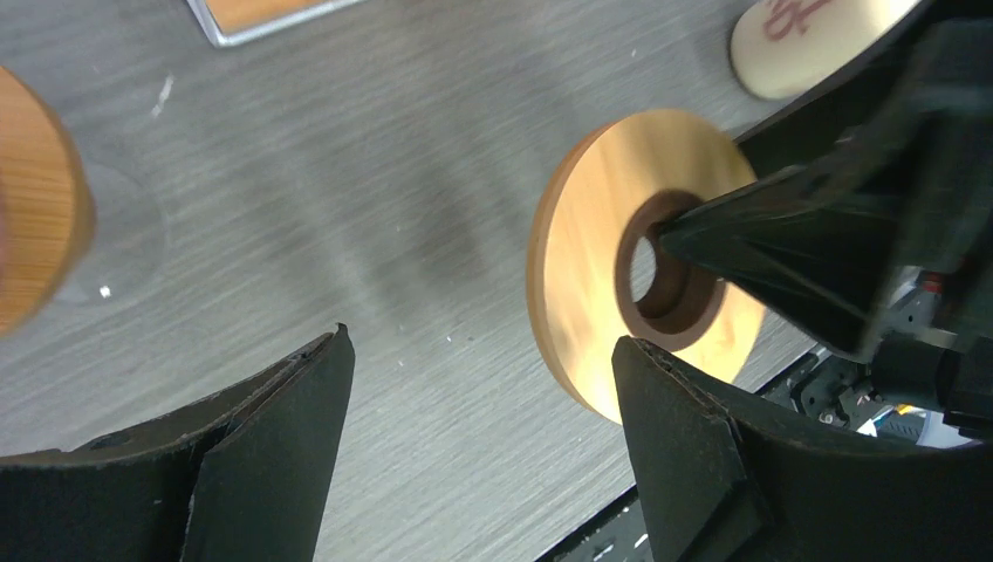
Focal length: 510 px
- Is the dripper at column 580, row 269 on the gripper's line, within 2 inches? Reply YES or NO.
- YES.
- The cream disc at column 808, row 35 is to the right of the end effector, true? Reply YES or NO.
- YES.
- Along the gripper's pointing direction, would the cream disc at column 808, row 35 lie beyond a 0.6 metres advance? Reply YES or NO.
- NO.
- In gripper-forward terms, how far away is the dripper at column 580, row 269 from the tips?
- ~30 millimetres.
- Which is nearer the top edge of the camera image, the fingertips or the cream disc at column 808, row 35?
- The cream disc at column 808, row 35.
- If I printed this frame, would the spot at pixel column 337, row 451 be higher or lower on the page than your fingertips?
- Lower.
